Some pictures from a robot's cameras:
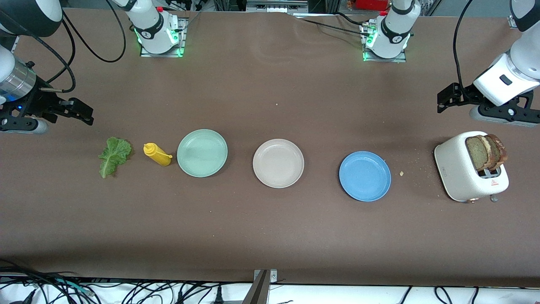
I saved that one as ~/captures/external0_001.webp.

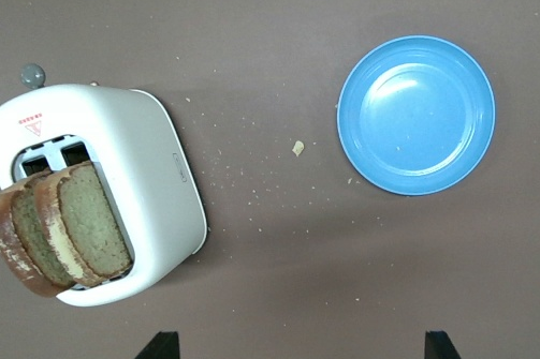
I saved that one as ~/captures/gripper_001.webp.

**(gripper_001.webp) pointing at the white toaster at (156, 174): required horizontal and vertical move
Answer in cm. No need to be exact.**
18 cm left, then 5 cm up

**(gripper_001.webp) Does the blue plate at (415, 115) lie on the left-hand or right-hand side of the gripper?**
Right

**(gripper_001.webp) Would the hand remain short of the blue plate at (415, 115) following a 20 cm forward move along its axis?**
Yep

